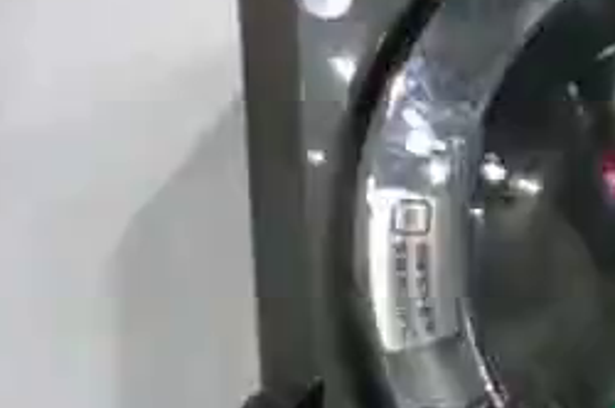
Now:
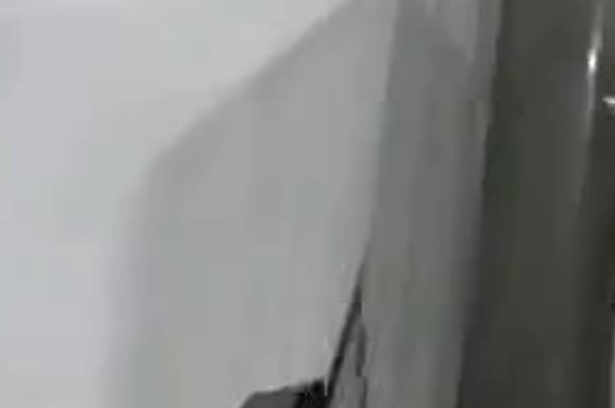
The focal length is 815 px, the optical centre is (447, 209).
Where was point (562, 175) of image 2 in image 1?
[298, 169]
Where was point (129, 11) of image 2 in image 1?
[79, 118]
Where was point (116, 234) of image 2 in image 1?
[105, 308]
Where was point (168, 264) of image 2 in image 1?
[153, 324]
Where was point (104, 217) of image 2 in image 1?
[92, 296]
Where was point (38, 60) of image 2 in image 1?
[12, 176]
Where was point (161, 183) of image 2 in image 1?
[134, 257]
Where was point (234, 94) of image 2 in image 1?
[182, 168]
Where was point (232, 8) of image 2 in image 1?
[165, 96]
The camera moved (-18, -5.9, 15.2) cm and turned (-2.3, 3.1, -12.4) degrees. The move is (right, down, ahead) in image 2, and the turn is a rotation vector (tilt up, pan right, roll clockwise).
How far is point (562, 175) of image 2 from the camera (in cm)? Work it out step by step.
Match in image 1: (298, 169)
Lens distortion: small
Without the rotation = (298, 169) rotated by (2.3, -3.1, 12.4) degrees = (268, 99)
Shift in x = 268 - 562 = -294 px
Pixels from centre = 268 - 447 = -179 px
Depth = (focal length * move right - pixels from centre * move ahead) / shift = (815 * (-18) - (-179) * 15.2) / (-294) = (-14670 - (-2720.8)) / (-294) = -11949.2 / (-294) = 40.6 cm
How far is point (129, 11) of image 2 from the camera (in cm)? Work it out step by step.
Match in image 1: (79, 118)
Lens distortion: small
Without the rotation = (79, 118) rotated by (2.3, -3.1, 12.4) degrees = (55, -2)
Shift in x = 55 - 129 = -74 px
Pixels from centre = 55 - 447 = -392 px
Depth = (focal length * move right - pixels from centre * move ahead) / shift = (815 * (-18) - (-392) * 15.2) / (-74) = (-14670 - (-5958.4)) / (-74) = -8711.6 / (-74) = 117.7 cm
